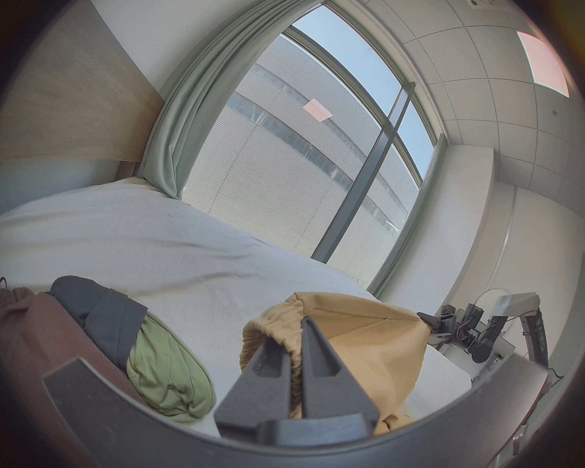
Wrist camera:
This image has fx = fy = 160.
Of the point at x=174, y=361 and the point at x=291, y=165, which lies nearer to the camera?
It looks like the point at x=174, y=361 is nearer.
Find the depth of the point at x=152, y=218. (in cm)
Around 45.1cm.
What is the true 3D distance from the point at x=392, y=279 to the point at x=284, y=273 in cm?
approx 181.5cm
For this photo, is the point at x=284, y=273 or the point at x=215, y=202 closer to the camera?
Looks like the point at x=284, y=273.
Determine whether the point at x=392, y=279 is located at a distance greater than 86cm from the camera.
yes
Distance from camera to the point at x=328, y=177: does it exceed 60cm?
yes
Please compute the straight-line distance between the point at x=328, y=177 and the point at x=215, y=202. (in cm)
Approximately 97.2cm.
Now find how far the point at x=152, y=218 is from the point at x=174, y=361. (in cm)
approx 52.0cm
